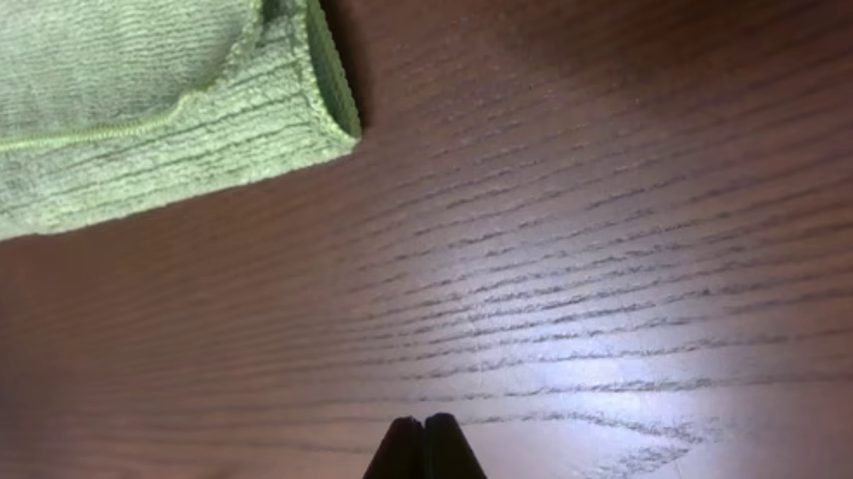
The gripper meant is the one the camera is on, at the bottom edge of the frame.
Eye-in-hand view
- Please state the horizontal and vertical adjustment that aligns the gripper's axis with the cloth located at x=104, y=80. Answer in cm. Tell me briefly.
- It's 10.1 centimetres to the left and 4.7 centimetres up.
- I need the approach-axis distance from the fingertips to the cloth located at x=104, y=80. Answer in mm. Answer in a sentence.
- Counting only the direction the gripper points, the cloth located at x=104, y=80 is ahead of the jaw tips by 116 millimetres.
